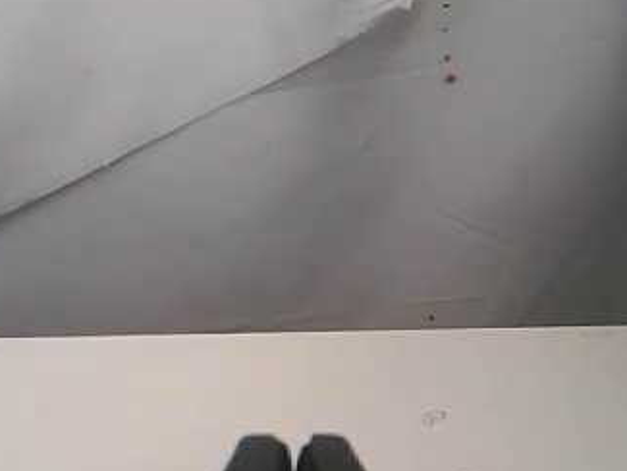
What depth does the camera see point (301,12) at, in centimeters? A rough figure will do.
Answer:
About 89 cm
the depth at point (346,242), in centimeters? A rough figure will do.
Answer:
About 98 cm
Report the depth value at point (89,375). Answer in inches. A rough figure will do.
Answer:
About 26 in
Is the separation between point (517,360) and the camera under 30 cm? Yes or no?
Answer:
No
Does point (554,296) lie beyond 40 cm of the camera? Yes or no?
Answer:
Yes
